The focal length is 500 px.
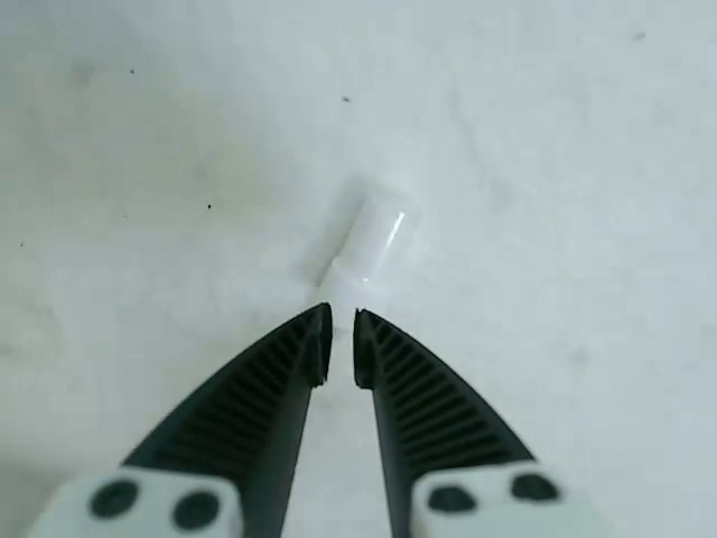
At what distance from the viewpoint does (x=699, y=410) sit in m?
0.201

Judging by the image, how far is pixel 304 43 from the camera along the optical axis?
0.152 m

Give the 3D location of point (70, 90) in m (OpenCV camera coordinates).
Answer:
(-0.093, -0.056, 0.158)

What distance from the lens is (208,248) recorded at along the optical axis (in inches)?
6.92

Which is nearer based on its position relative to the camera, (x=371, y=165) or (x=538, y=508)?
(x=538, y=508)

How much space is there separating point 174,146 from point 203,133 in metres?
0.011

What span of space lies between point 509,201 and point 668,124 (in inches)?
2.13

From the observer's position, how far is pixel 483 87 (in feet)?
0.508

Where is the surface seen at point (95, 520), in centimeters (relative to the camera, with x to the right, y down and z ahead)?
(-3.8, 3.5, 7.0)

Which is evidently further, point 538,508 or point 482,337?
point 482,337

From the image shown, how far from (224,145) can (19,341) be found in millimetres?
110

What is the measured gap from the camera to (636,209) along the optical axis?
16.9 cm

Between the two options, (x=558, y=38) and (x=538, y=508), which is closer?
(x=538, y=508)

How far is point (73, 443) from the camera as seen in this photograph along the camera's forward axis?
0.203 meters

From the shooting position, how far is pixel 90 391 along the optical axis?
196mm

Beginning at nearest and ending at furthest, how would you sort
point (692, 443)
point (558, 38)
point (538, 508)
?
point (538, 508), point (558, 38), point (692, 443)

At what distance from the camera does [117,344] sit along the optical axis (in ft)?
0.619

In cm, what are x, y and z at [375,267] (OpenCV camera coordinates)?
(0.2, -0.1, 17.7)

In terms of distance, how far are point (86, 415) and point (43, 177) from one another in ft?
0.306

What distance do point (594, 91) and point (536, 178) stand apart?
0.031 metres

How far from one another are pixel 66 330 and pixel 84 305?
0.013 meters

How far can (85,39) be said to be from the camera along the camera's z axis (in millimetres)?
152

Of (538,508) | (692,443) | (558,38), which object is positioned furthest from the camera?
(692,443)
